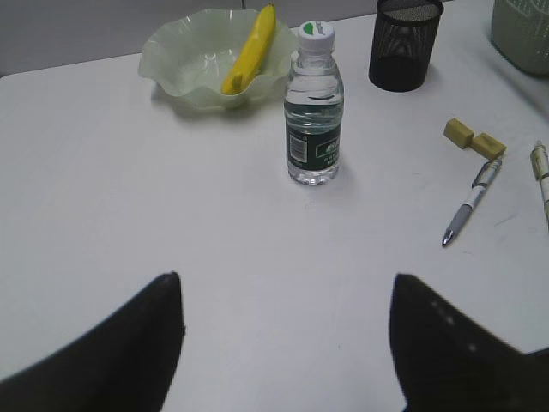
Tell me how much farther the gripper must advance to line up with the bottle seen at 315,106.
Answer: roughly 29.3cm
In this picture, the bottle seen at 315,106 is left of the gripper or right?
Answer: right
